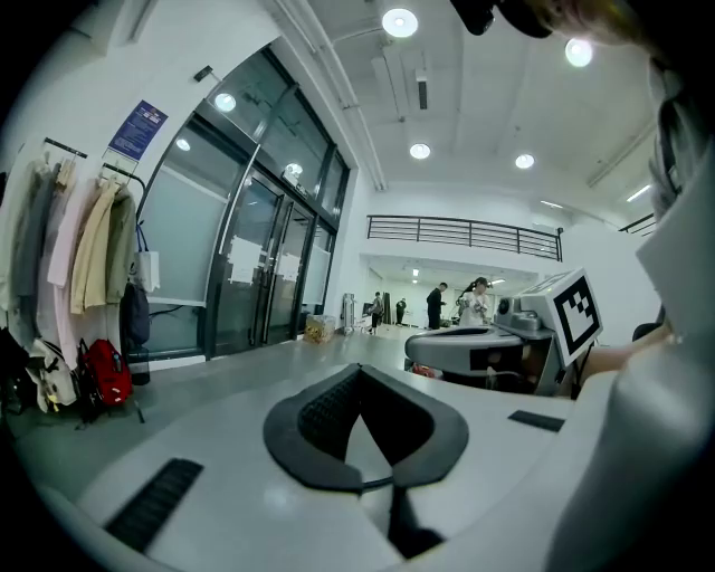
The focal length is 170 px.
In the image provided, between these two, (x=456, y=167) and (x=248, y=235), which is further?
(x=456, y=167)

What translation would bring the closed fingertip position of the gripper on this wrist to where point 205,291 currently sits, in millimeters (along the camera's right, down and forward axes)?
(-1711, 45, 1394)

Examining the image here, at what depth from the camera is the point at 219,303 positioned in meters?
1.65

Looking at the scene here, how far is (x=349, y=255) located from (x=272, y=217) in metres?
2.34

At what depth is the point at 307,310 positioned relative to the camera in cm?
348.5

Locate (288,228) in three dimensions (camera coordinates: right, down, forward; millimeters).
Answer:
(-1133, -895, 2605)

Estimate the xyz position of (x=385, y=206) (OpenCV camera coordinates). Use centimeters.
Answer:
(93.6, -247.9, 514.1)

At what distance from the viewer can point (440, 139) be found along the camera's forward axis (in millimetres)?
3461

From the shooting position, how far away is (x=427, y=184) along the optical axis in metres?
4.74

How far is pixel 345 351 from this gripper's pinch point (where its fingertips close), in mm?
3131

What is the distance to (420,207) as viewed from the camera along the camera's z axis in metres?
4.75

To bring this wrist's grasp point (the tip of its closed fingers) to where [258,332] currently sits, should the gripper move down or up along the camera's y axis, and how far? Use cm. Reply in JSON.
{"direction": "down", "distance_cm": 70.0}

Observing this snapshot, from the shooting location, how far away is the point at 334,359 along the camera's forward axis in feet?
8.26

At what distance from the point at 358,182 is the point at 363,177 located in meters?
0.51

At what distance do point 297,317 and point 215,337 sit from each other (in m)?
1.54

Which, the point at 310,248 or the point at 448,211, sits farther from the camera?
the point at 448,211

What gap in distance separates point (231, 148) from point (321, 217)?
2.09 meters

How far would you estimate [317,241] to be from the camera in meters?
3.60

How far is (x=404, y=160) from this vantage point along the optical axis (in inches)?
166.05

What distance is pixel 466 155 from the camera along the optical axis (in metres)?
3.77

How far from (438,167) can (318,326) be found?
5525 mm

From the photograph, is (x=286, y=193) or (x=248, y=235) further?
(x=286, y=193)

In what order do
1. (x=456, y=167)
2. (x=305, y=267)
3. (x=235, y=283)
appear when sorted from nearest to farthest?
(x=235, y=283)
(x=305, y=267)
(x=456, y=167)

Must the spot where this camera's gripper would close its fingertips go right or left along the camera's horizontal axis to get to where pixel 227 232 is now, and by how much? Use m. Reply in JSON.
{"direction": "left", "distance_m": 1.513}

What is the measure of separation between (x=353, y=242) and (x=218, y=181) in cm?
339.0

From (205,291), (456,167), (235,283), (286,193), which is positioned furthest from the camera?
(456,167)

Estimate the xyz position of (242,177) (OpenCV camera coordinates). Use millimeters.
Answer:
(-1372, -1269, 1597)
